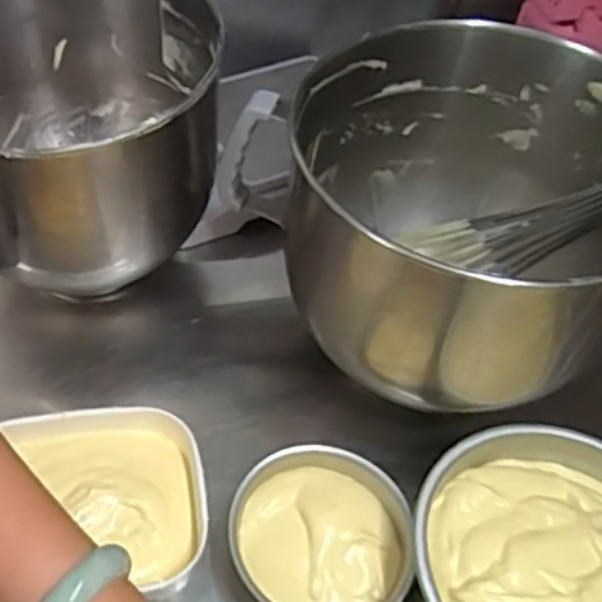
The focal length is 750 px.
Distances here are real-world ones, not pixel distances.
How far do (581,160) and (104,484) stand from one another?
38.8 cm

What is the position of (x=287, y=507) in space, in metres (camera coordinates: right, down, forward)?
(-0.012, 0.129, 0.489)

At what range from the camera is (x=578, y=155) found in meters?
0.549

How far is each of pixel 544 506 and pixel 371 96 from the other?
28.7 cm

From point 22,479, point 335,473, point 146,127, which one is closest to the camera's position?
point 22,479

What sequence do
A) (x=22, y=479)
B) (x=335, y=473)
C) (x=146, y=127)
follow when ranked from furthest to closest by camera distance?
1. (x=335, y=473)
2. (x=146, y=127)
3. (x=22, y=479)

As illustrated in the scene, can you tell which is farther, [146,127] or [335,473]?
[335,473]

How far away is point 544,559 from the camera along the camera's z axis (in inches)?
18.01

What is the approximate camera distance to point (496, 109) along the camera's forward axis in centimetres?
55.8

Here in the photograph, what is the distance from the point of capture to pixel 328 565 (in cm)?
47.3

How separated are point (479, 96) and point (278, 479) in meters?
0.303

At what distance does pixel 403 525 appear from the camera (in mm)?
491

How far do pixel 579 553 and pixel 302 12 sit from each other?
0.523 metres

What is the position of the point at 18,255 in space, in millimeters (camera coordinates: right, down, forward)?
(-199, -33, 503)

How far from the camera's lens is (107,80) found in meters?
0.629

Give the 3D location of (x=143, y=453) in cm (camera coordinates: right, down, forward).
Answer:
(-10.6, 10.0, 49.6)

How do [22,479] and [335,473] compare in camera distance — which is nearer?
[22,479]

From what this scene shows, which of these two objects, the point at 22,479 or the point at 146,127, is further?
the point at 146,127

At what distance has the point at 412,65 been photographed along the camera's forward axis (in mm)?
532

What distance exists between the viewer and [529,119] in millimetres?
556

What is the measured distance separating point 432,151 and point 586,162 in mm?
108

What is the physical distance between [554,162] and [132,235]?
0.304 metres

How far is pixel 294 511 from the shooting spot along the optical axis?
490 millimetres
